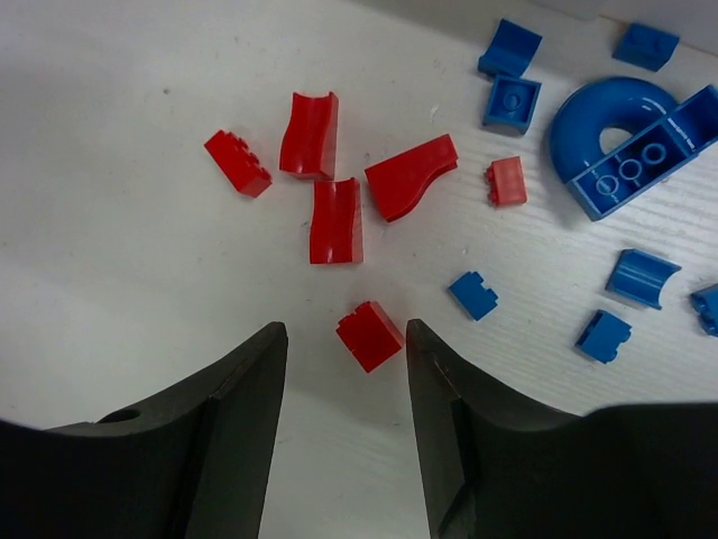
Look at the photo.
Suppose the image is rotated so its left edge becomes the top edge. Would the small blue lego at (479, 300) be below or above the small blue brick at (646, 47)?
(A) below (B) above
B
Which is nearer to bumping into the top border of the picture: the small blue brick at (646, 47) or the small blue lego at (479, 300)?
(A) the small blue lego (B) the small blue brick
B
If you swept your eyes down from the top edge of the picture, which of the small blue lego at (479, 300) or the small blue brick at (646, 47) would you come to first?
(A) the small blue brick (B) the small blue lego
A
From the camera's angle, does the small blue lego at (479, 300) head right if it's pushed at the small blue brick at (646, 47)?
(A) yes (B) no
A
